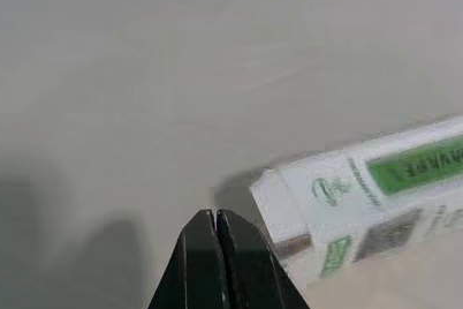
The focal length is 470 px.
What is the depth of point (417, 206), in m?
0.16
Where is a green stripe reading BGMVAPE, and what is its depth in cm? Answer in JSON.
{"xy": [457, 156], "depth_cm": 17.1}
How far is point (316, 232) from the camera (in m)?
0.15
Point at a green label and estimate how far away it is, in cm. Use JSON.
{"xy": [336, 249], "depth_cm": 16.0}
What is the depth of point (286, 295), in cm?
7.6
